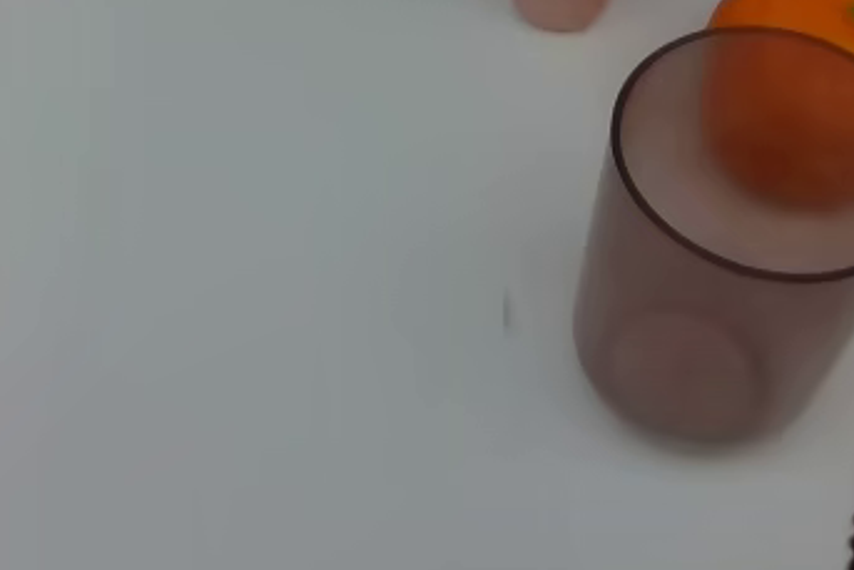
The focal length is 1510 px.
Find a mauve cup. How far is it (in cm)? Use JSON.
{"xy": [728, 289], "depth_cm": 32.3}
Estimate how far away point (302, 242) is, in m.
0.440
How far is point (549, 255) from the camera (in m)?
0.438
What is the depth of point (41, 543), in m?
0.388
